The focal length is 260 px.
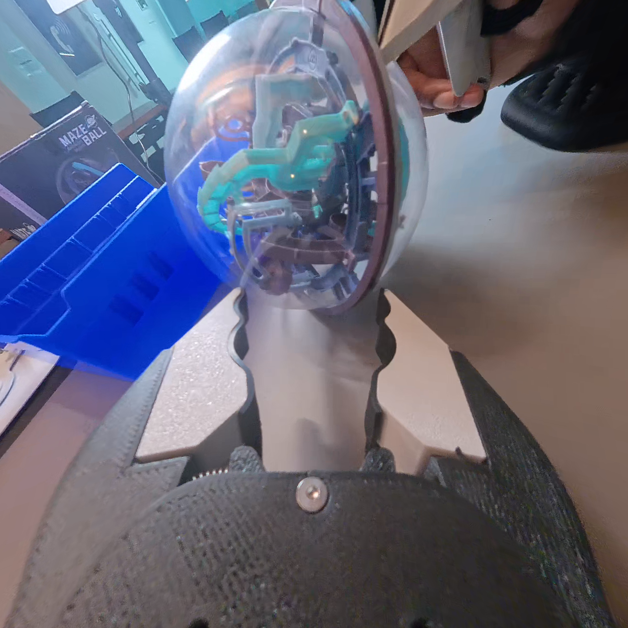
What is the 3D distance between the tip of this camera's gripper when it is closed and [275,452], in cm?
10.3

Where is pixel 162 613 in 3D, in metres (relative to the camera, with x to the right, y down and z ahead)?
(-0.021, 0.042, 0.037)

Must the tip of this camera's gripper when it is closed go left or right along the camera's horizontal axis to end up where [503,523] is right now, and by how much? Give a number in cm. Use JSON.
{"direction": "right", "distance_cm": 3.6}

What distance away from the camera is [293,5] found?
4.03 inches

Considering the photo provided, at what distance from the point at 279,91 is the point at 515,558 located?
0.15 meters

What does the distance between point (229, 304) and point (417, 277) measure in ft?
0.47

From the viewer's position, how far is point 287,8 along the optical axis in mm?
104

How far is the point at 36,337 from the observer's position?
0.497 ft

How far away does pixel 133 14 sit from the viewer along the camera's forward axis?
13.664 feet

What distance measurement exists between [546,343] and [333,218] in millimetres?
134

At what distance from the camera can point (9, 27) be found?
303.8cm

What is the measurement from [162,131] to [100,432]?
247.2cm

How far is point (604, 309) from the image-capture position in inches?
5.61

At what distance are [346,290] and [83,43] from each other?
19.086ft

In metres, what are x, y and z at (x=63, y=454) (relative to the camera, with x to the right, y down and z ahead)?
(-0.215, 0.120, 0.226)

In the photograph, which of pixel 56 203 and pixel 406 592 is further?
pixel 56 203

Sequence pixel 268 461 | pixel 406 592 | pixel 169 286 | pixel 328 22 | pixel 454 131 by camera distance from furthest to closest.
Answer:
1. pixel 454 131
2. pixel 169 286
3. pixel 268 461
4. pixel 328 22
5. pixel 406 592

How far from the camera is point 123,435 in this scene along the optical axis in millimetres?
64

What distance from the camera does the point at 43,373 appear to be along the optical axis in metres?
0.30

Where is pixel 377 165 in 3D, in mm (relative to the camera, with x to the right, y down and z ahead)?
(24, -56, 99)

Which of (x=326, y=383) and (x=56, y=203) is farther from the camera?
(x=56, y=203)

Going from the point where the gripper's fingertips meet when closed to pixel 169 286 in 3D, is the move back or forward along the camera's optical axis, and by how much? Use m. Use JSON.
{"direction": "forward", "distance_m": 0.079}

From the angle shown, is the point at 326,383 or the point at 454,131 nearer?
the point at 326,383

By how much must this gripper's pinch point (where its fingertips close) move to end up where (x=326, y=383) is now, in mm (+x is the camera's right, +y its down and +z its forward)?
(8, 61, 24)

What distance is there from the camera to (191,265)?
253 mm

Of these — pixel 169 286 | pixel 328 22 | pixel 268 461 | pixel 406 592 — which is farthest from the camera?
pixel 169 286

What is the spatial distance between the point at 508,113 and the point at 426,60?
0.14 meters
